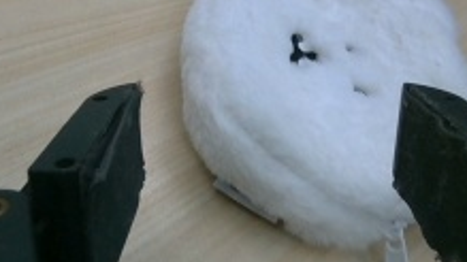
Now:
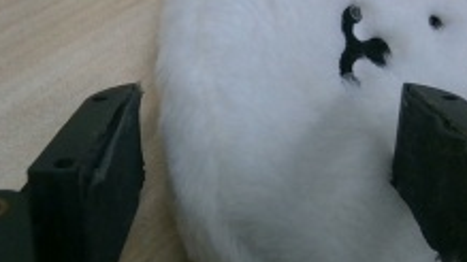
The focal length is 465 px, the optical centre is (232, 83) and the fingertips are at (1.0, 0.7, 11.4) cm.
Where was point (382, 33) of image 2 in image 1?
[316, 49]
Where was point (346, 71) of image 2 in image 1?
[295, 62]
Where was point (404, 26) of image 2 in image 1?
[330, 46]
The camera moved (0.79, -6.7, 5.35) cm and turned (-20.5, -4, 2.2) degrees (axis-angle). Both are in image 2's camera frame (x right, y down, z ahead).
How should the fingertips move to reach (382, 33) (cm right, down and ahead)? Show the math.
Same point in image 1: (316, 49)
Lens distortion: small
Corrected for the turn = (316, 49) rotated by (20.5, 4, -2.2) degrees = (356, -137)
Parallax in y = -137 − 33 = -170 px
Pixels from centre = -137 − 83 = -220 px
Depth = (focal length × move down − pixels from centre × move ahead) / parallax = (465 × (-6.7) − (-220) × 5.35) / (-170) = (-3115.5 − (-1177)) / (-170) = -1938.5 / (-170) = 11.4 cm
Right of the camera = (x − centre x) × depth / focal length = (382 − 232) × 11.4 / 465 = 3.7 cm
Down from the camera = (y − centre y) × depth / focal length = (33 − 83) × 11.4 / 465 = -1.2 cm
Offset = (right, down, depth) − fingertips = (3.7, -1.2, 11.4) − (1.0, 0.7, 11.4) = (2.7, -1.9, 0.0) cm
Is that point where the fingertips would close? no
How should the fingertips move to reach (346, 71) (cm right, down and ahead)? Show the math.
Same point in image 1: (295, 62)
Lens distortion: small
Corrected for the turn = (295, 62) rotated by (20.5, 4, -2.2) degrees = (331, -120)
Parallax in y = -120 − 71 = -191 px
Pixels from centre = -120 − 83 = -203 px
Depth = (focal length × move down − pixels from centre × move ahead) / parallax = (465 × (-6.7) − (-203) × 5.35) / (-191) = (-3115.5 − (-1086.05)) / (-191) = -2029.45 / (-191) = 10.6 cm
Right of the camera = (x − centre x) × depth / focal length = (346 − 232) × 10.6 / 465 = 2.6 cm
Down from the camera = (y − centre y) × depth / focal length = (71 − 83) × 10.6 / 465 = -0.3 cm
Offset = (right, down, depth) − fingertips = (2.6, -0.3, 10.6) − (1.0, 0.7, 11.4) = (1.6, -1.0, -0.8) cm
Is that point where the fingertips would close? maybe
